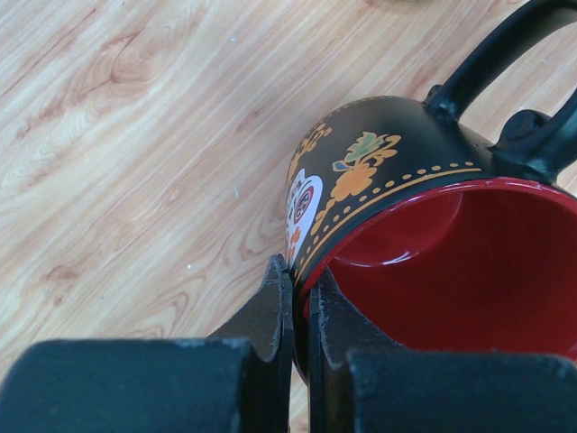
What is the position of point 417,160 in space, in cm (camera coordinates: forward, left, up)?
(11.4, -3.8, 1.7)

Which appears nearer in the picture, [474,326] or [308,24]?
[474,326]

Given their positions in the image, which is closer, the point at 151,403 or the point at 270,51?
the point at 151,403

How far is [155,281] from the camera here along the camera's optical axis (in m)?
0.289

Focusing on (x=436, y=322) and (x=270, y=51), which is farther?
(x=270, y=51)

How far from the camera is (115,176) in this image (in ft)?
1.001

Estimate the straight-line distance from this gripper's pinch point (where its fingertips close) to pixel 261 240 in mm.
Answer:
139

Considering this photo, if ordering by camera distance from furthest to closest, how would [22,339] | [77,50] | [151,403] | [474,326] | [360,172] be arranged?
1. [77,50]
2. [22,339]
3. [474,326]
4. [360,172]
5. [151,403]

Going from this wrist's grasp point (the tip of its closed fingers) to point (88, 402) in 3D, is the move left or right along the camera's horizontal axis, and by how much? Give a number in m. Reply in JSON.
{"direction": "left", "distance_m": 0.021}

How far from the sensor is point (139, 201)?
30.0 cm

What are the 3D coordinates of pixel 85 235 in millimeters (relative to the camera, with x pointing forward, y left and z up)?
(300, 154, -15)

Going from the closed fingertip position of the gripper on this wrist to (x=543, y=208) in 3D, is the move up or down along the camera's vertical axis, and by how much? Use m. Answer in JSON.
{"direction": "up", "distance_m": 0.022}

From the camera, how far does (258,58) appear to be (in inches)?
12.14

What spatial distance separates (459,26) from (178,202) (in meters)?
0.255

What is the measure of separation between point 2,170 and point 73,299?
0.395 ft

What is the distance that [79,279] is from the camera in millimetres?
295

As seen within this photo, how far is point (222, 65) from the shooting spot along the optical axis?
31.1 cm

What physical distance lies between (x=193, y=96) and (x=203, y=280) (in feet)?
0.471

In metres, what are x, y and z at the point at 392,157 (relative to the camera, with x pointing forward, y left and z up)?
(0.121, -0.033, 0.018)

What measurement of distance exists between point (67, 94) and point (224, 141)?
0.448 ft

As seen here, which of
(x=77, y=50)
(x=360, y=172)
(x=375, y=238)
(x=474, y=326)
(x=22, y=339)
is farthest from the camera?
(x=77, y=50)

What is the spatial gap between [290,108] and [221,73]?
0.063 m

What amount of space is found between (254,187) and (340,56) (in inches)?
4.80

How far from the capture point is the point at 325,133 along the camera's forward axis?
168mm

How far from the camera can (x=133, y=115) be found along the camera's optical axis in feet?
1.022

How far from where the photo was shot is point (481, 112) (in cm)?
28.4

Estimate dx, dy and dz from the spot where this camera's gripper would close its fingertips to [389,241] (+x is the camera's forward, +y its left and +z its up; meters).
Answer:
(0.053, -0.047, 0.006)
